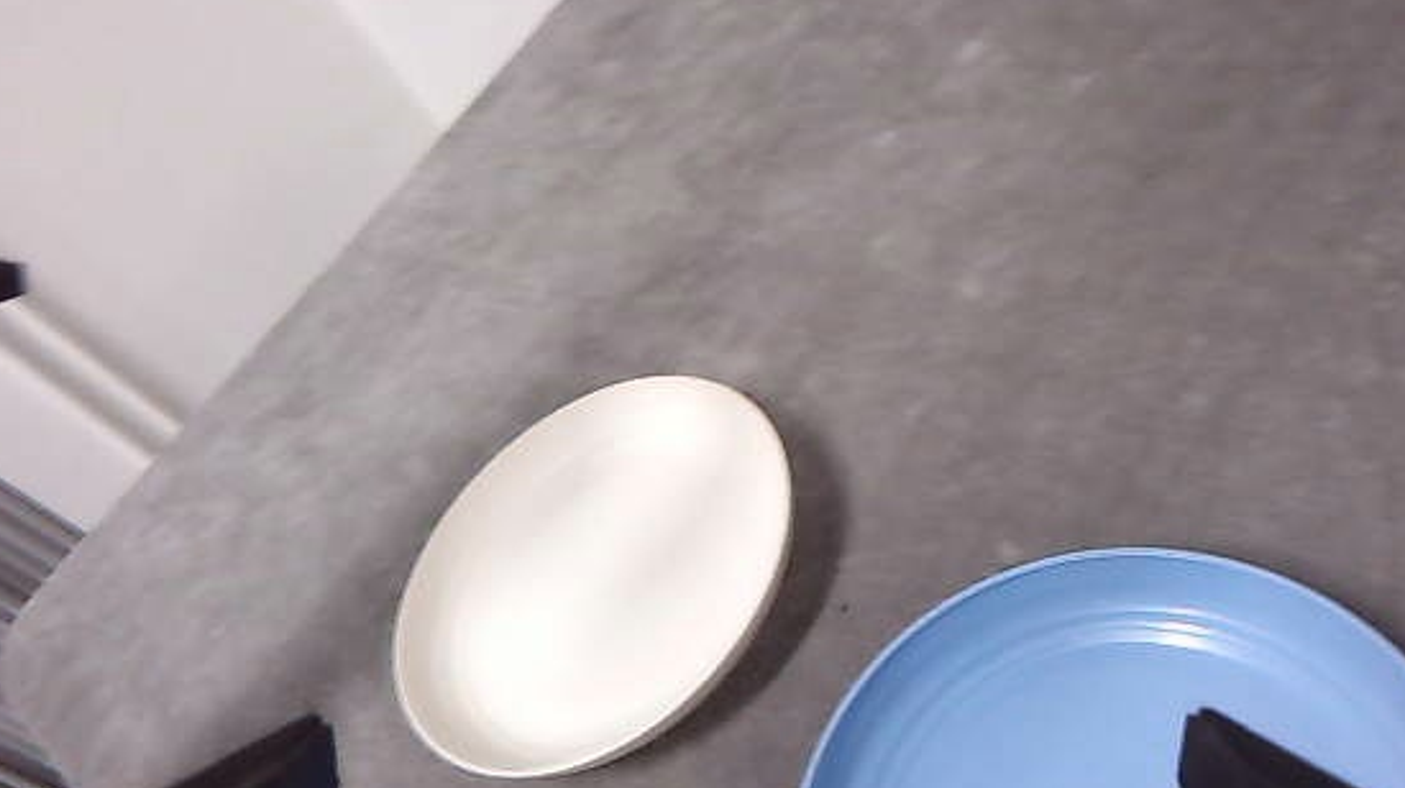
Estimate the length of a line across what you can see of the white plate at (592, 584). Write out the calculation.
Physical size ≈ 19.5 cm
Edge pixels: (429, 746), (762, 413)
Size in pixels = √((762 − 429)² + (746 − 413)²) = 471 px
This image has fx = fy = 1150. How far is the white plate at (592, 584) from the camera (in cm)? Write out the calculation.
Distance = focal length × physical size / size in pixels = 1150 × 19.5 / 471 = 47.6 cm
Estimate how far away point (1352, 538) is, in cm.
37.6
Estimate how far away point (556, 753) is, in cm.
45.6
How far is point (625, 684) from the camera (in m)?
0.47
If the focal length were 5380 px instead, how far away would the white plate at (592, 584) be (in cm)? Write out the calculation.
Distance = focal length × physical size / size in pixels = 5380 × 19.5 / 471 = 222.7 cm
